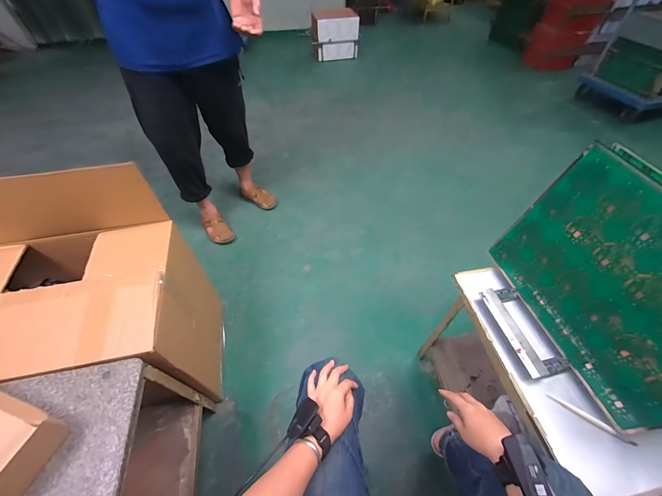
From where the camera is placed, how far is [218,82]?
106.5cm

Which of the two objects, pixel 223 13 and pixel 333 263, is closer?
pixel 223 13

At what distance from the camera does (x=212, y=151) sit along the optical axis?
1.540m

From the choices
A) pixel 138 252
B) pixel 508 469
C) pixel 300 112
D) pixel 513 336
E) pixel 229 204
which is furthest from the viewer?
pixel 300 112

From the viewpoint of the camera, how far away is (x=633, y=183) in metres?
0.470

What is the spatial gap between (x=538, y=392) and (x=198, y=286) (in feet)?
3.048

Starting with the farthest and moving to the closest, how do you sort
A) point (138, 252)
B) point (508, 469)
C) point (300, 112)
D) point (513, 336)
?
point (300, 112) > point (138, 252) > point (513, 336) > point (508, 469)

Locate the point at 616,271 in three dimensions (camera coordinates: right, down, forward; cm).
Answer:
(50.1, 4.1, 49.3)

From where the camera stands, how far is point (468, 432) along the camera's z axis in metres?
0.471

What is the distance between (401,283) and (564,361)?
77.3cm

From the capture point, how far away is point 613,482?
0.492 meters

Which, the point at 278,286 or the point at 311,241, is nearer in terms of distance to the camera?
the point at 278,286

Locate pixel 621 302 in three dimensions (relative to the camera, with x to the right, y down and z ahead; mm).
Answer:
(500, 93, 483)

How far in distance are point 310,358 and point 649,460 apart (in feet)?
2.858

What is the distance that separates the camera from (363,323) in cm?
116.5

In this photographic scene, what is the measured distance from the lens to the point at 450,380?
2.941 feet

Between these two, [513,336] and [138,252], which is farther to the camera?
[138,252]

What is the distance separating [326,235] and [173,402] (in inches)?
36.00

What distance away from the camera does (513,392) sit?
0.568 metres

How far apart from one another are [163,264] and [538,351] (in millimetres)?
924

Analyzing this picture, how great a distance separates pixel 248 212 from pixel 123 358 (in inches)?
41.63

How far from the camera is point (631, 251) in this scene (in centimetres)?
47.4

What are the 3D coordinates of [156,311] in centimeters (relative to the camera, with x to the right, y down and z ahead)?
(-39.7, 14.5, 64.0)
